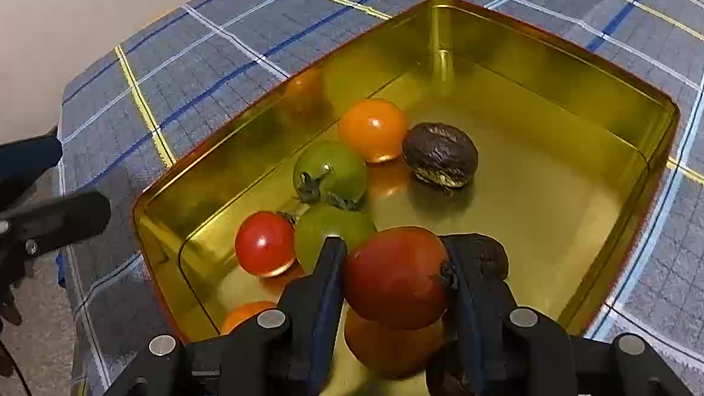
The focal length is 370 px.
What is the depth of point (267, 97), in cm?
18.3
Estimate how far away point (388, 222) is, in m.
0.184
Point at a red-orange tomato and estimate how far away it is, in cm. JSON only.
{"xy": [395, 286], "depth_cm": 9.8}
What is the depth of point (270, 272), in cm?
15.7
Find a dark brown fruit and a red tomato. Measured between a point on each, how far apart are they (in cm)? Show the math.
Dark brown fruit: pixel (439, 153), depth: about 17.5 cm
Red tomato: pixel (265, 237), depth: about 15.4 cm
Offset in the image plane: about 8.7 cm
Depth offset = 17.5 - 15.4 = 2.1 cm
Straight-line distance = sqrt(offset in the image plane^2 + depth offset^2) = sqrt(8.7^2 + 2.1^2) = 8.9 cm
